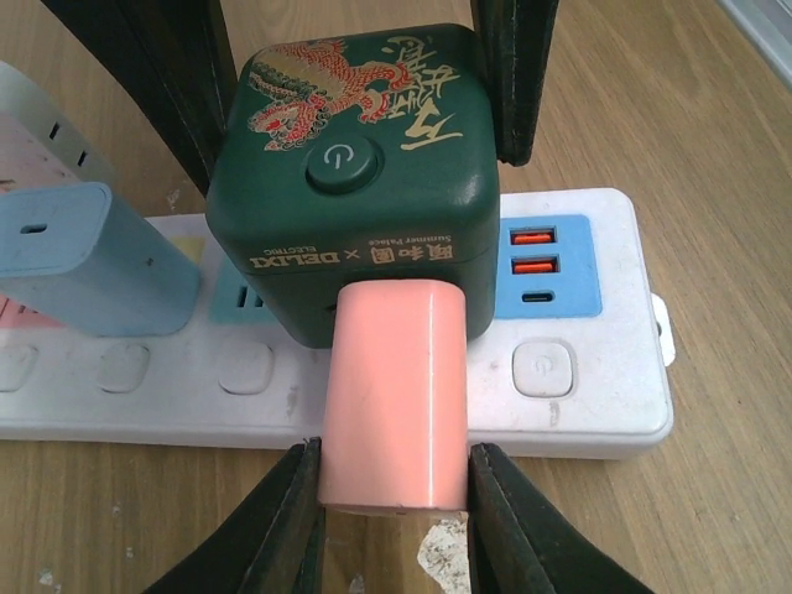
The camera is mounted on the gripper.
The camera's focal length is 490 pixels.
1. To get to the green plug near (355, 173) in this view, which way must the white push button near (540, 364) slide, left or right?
left
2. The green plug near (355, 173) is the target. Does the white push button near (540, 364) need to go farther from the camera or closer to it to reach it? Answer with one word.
closer
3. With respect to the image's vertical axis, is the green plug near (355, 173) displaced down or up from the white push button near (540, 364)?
up
